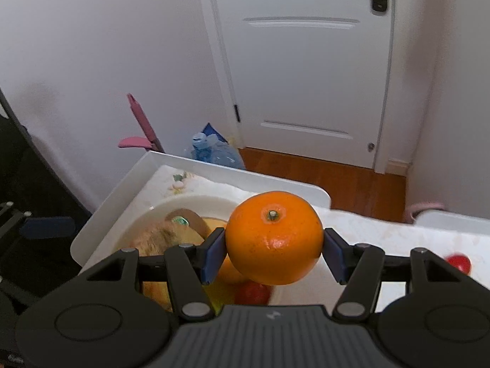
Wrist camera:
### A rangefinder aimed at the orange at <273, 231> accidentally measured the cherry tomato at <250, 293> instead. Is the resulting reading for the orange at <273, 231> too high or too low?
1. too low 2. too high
2

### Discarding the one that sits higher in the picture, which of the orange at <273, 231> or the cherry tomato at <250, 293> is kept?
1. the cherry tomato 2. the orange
1

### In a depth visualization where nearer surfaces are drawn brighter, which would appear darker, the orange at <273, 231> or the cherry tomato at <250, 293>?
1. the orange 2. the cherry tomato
2

